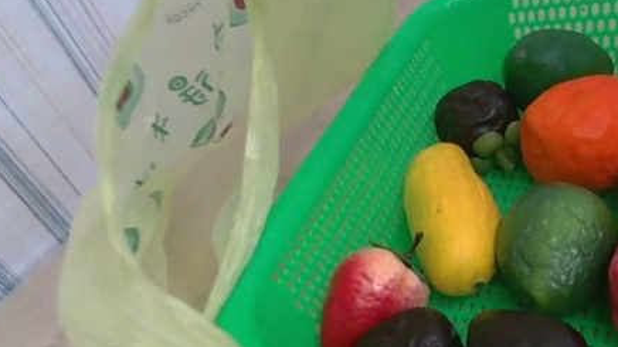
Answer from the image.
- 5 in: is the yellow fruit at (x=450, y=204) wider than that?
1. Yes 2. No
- 2.
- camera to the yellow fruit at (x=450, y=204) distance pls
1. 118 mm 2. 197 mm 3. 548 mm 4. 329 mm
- 4.
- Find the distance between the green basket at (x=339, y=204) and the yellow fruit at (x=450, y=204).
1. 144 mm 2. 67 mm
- 2.
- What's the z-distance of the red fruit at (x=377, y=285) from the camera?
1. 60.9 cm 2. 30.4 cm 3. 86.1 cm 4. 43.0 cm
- 2.
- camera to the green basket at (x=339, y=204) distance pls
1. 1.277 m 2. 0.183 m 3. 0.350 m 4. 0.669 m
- 3.
